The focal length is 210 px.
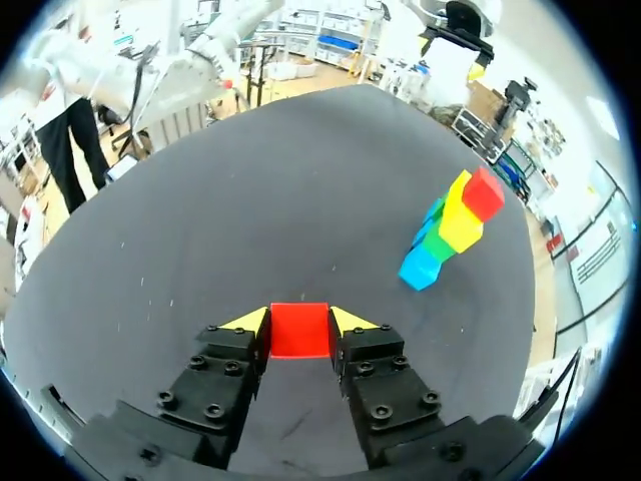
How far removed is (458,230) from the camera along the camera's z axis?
0.143 meters

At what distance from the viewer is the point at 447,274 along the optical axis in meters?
0.208

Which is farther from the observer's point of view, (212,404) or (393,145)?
(393,145)

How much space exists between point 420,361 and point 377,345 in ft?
0.460

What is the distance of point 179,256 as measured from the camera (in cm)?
16.4

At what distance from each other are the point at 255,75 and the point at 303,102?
141.6 centimetres

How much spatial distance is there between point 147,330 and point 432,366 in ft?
0.844

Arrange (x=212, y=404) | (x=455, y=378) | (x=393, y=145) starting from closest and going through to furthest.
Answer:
(x=212, y=404)
(x=455, y=378)
(x=393, y=145)

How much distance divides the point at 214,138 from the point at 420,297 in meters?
0.323

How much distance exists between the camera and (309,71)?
8.835 feet

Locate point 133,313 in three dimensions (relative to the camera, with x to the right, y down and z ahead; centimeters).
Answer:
(-14.8, 6.8, 12.6)

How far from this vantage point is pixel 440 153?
378 millimetres

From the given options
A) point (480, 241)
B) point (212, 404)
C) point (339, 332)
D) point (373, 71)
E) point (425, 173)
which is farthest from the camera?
point (373, 71)

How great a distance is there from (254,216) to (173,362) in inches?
5.99

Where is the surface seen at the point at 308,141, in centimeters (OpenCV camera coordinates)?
(0.3, -13.2, 28.6)

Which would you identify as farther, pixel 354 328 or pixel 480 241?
pixel 480 241

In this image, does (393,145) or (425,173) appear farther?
(393,145)

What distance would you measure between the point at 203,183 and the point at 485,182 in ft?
0.880

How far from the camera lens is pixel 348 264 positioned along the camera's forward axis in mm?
193

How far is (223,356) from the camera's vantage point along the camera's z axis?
0.063 metres

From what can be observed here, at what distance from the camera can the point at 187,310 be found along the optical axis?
142 mm

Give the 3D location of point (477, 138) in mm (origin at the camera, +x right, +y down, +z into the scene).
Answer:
(2763, -1540, 2337)

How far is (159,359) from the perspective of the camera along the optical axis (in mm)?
114
